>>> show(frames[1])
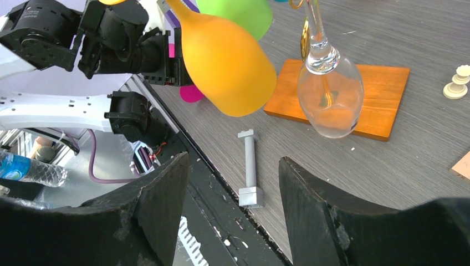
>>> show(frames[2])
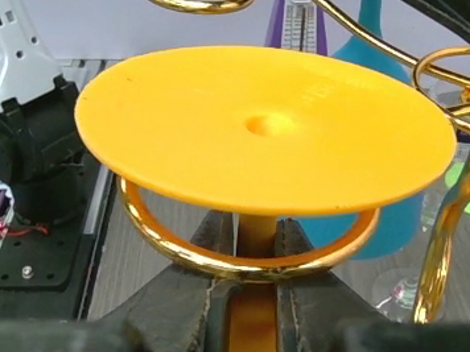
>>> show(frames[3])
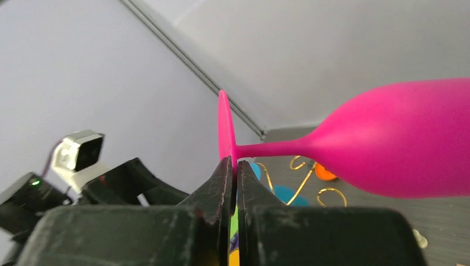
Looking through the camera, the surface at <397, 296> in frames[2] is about 19.9 inches away.
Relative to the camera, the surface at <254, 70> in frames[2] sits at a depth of 5.2 inches.
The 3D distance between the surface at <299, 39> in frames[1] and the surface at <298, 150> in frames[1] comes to 10.0 inches.
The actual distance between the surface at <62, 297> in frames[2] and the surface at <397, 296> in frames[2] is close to 11.6 inches.
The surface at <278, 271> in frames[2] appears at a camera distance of 3.8 inches.
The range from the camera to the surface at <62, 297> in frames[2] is 19.9 inches.
